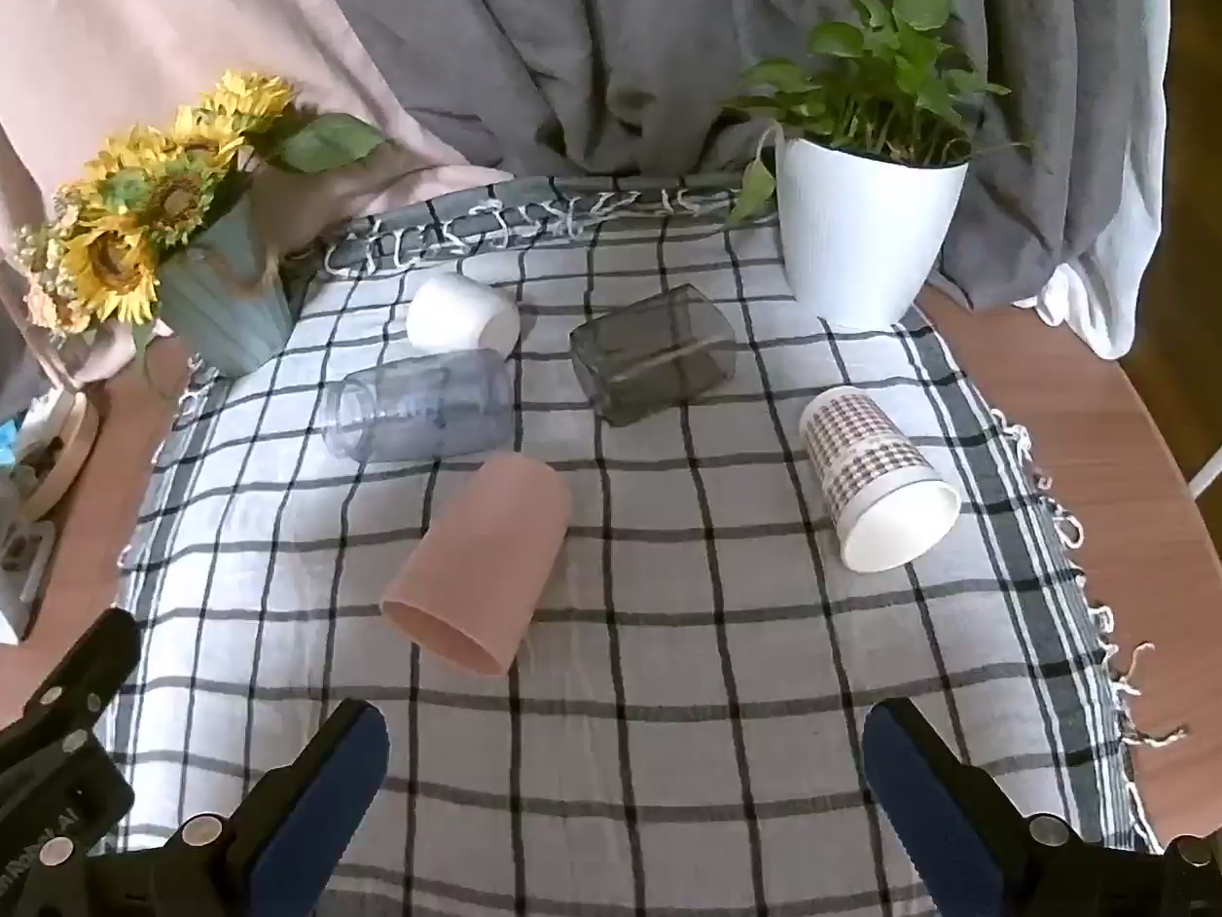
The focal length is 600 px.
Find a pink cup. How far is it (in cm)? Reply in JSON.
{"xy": [466, 592], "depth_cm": 27.3}
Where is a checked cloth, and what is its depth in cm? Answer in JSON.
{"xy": [644, 811], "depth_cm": 27.5}
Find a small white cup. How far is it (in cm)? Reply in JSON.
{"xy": [455, 314], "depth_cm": 39.7}
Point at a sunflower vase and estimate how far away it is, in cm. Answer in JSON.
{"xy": [223, 302], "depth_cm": 41.2}
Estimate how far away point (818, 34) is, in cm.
23.6
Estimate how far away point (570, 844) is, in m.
0.27
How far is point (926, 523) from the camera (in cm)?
30.7
